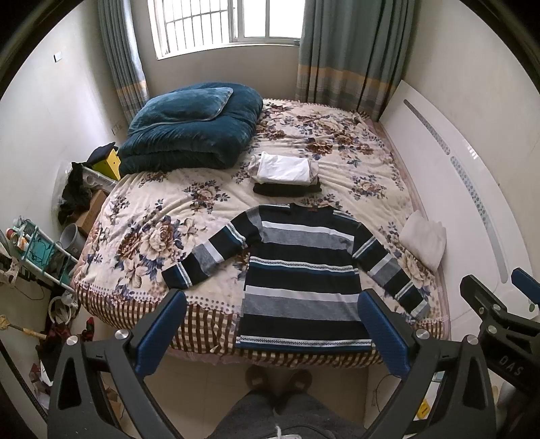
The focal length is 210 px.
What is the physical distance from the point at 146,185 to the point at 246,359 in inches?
39.19

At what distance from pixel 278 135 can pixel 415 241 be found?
980 mm

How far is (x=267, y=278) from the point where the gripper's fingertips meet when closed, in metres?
0.61

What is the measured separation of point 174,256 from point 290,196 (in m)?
0.57

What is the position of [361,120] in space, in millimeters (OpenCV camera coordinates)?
(727, -883, 1380)

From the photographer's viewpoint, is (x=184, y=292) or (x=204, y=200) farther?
(x=204, y=200)

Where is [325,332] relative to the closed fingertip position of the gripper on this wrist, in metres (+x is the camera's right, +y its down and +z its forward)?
(0.184, 0.312, 0.498)

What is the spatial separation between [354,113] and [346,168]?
0.79 meters

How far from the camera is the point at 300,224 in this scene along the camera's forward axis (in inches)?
33.87

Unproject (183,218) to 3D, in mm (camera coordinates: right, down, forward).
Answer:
(-391, -51, 861)

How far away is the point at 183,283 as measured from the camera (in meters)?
0.69

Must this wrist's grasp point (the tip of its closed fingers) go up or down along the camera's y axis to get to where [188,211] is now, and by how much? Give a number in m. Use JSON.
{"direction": "up", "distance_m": 0.117}

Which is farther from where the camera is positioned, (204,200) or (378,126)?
(378,126)

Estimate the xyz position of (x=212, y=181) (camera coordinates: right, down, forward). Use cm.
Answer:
(-29.2, -24.1, 98.8)

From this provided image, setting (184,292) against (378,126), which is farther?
(378,126)

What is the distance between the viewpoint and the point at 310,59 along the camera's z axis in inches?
51.70

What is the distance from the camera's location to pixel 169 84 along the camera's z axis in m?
1.59

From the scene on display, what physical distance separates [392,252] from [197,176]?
3.303ft

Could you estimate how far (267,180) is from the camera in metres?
0.90

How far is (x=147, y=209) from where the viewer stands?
88.5cm

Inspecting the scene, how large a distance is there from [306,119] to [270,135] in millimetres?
349

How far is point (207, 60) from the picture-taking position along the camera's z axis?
4.596 ft

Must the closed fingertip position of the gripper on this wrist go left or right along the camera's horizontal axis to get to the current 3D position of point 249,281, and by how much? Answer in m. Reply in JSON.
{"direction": "left", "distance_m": 0.077}

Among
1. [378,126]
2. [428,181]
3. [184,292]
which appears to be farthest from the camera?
[378,126]

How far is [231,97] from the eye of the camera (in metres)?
1.13

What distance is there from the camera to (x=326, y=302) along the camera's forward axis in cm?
68.3

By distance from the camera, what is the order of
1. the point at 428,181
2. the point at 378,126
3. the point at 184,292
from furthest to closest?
the point at 378,126
the point at 428,181
the point at 184,292
